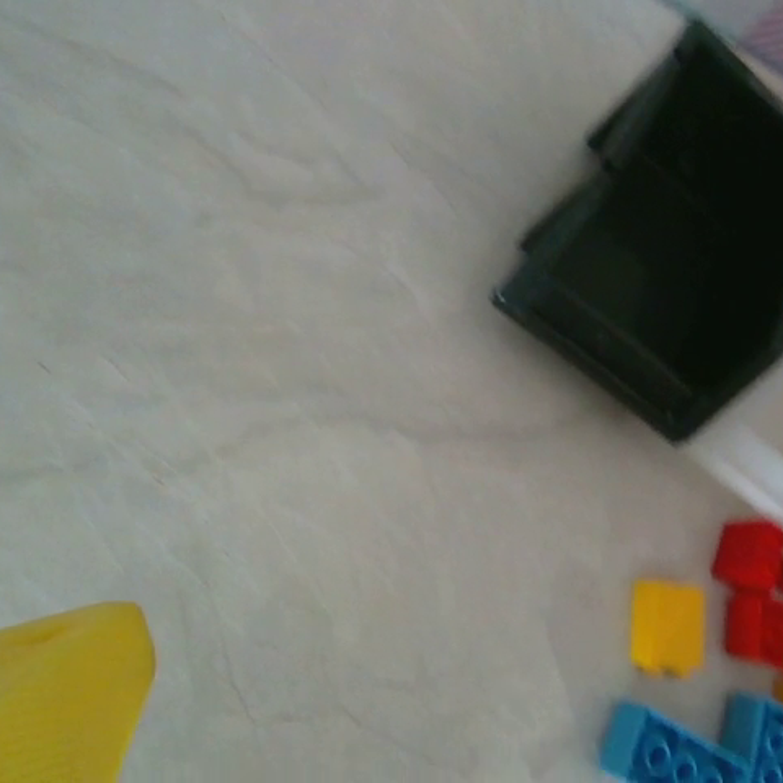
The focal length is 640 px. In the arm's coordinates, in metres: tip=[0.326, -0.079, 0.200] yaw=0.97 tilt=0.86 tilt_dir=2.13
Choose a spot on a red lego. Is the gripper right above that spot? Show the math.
Red lego: at (747, 561)
Where the gripper would land: (273, 616)
Offset right in the image ≈ 0.227 m
Offset up in the image ≈ 0.023 m
Image right, in the arm's axes = (cos(yaw), sin(yaw)) = (cos(0.97), sin(0.97)) = (0.565, 0.825)
Image up, in the arm's axes = (-sin(yaw), cos(yaw)) = (-0.825, 0.565)
Move = offset right × image right + offset up × image up = 0.227 × (0.565, 0.825) + 0.023 × (-0.825, 0.565) = (0.109, 0.200) m
New position = tip + move = (0.326, -0.079) + (0.109, 0.200) = (0.435, 0.121) m
Distance to move = √(0.109² + 0.200²) = 0.228 m
Lined up (within 0.02 m)? 0.228 ≥ 0.02, so no
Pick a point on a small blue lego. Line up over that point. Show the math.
Small blue lego: at (646, 749)
Where the gripper would land: (273, 616)
Offset right in the image ≈ 0.158 m
Offset up in the image ≈ -0.057 m
Image right, in the arm's axes = (cos(yaw), sin(yaw)) = (cos(0.97), sin(0.97)) = (0.565, 0.825)
Image up, in the arm's axes = (-sin(yaw), cos(yaw)) = (-0.825, 0.565)
Move = offset right × image right + offset up × image up = 0.158 × (0.565, 0.825) + (-0.057) × (-0.825, 0.565) = (0.136, 0.098) m
New position = tip + move = (0.326, -0.079) + (0.136, 0.098) = (0.462, 0.019) m
Distance to move = √(0.136² + 0.098²) = 0.168 m
Already lined up (within 0.02 m)? 0.168 ≥ 0.02, so no
